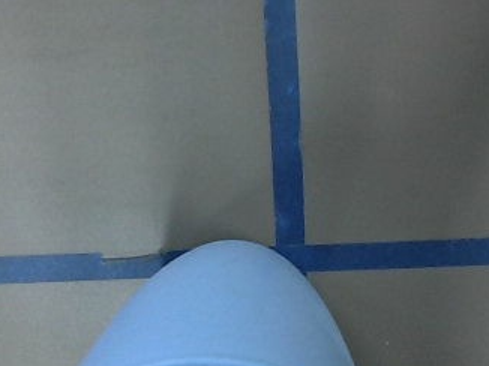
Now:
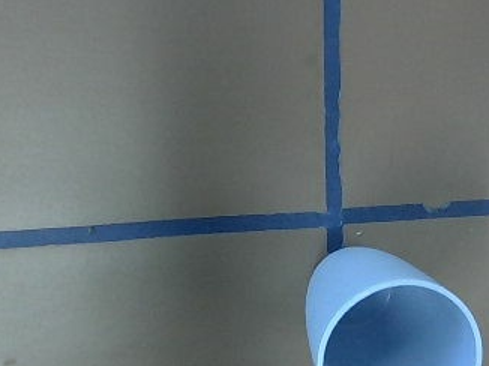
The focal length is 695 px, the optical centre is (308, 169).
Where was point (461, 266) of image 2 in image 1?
out of view
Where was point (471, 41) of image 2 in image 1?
out of view
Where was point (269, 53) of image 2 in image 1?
out of view
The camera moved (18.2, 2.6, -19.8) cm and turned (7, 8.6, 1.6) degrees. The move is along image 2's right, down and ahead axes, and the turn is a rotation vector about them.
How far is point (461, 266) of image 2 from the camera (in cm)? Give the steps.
Match in image 1: out of view, so can't triangulate
Depth by eye ~ 47.8 cm
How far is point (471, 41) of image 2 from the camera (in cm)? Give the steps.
Match in image 1: out of view, so can't triangulate
Depth by eye ~ 45.9 cm
